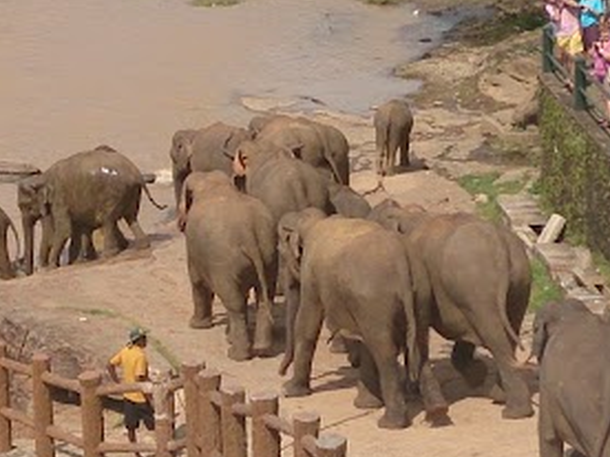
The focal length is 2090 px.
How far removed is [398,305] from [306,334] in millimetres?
1046

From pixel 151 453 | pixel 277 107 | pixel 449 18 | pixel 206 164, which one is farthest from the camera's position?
pixel 449 18

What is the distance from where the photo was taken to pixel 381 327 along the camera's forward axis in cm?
1430

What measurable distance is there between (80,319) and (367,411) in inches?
119

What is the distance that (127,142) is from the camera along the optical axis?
28321 millimetres

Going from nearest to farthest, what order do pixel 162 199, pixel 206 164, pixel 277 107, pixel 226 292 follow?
pixel 226 292 < pixel 206 164 < pixel 162 199 < pixel 277 107

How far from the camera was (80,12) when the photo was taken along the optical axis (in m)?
37.4

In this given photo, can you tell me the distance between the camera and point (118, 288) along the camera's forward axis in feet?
59.5

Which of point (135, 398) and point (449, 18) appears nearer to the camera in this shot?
point (135, 398)

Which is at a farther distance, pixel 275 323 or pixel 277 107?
pixel 277 107

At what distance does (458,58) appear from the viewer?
31683mm

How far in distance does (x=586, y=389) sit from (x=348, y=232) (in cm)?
361

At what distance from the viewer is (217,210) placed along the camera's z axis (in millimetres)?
16740

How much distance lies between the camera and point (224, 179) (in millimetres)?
18015

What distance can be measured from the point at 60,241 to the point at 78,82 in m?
11.3

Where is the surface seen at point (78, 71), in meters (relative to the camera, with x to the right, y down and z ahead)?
(-3.54, -2.45, 32.59)

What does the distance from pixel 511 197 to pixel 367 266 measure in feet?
24.6

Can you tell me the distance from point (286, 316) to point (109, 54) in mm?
18039

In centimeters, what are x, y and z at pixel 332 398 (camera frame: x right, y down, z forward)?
(20, 124, 1530)

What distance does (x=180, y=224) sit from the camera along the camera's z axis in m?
19.4

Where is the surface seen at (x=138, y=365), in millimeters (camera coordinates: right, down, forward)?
(-1149, 943, 14409)

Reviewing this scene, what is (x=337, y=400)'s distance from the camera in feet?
50.0
